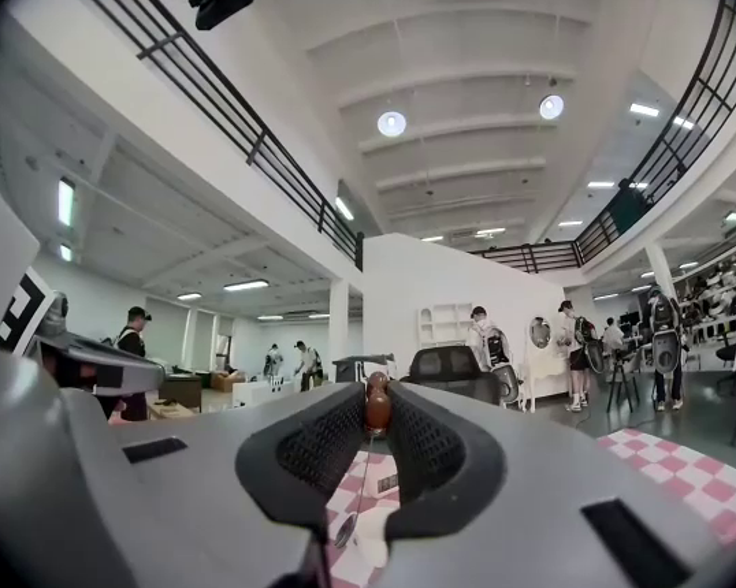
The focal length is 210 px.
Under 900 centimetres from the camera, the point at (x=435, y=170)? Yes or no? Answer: yes
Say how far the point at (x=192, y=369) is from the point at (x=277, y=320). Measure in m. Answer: 3.281 metres
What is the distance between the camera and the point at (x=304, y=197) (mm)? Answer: 2970 millimetres
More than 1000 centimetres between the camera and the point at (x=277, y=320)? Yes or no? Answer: no
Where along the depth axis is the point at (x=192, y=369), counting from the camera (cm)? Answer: 532.7 centimetres
